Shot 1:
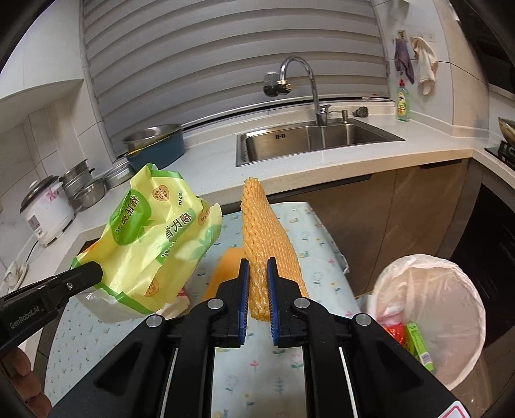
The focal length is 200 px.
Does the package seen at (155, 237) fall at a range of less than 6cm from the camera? Nope.
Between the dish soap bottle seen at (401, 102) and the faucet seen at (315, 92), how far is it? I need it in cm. 47.3
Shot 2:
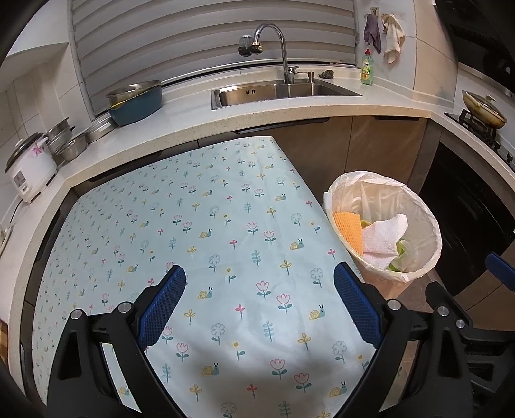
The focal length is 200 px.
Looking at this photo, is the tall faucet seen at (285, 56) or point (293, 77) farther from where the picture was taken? point (293, 77)
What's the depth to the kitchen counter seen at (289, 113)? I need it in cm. 50.9
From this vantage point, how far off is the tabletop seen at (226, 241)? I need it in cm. 28.4
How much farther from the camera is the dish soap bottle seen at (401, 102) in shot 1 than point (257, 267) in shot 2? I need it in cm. 43.1
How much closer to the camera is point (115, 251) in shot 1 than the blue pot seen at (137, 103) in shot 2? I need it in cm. 48.9
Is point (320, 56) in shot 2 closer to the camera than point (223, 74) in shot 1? Nope.
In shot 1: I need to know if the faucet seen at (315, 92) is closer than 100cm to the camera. Yep.
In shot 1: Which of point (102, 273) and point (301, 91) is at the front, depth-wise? point (102, 273)
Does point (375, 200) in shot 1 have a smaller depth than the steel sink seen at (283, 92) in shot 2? Yep.
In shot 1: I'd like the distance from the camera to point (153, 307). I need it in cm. 12.8
